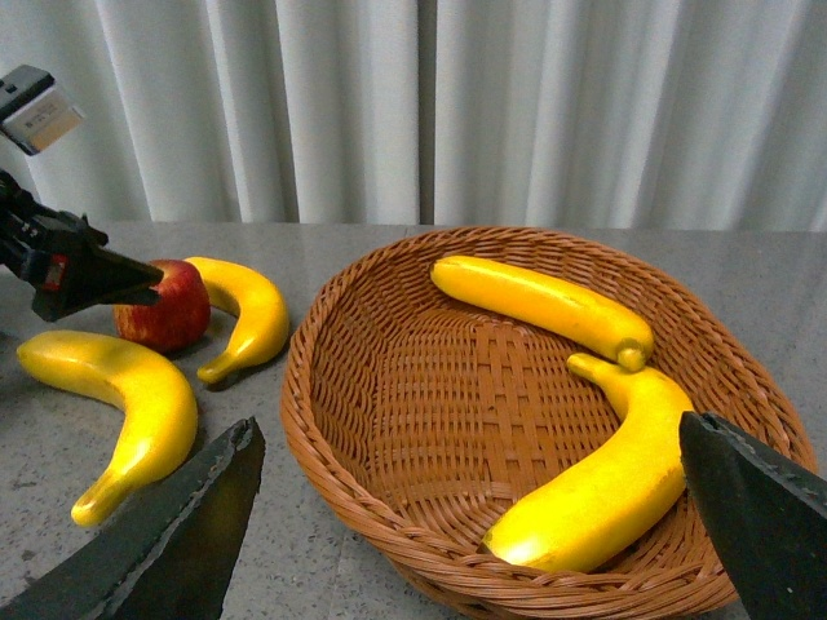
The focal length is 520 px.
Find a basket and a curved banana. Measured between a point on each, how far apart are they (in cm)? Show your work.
Basket: at (432, 407), depth ~ 32.4 cm
Curved banana: at (530, 296), depth ~ 38.0 cm
Offset across the image ~ 10.4 cm
Depth offset = 38.0 - 32.4 = 5.6 cm
Distance = sqrt(offset across the image**2 + depth offset**2) = sqrt(10.4**2 + 5.6**2) = 11.8 cm
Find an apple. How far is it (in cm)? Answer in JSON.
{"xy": [168, 326], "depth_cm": 37.5}
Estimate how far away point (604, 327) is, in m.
0.35
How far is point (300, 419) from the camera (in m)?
0.23
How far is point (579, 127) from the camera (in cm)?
60.1
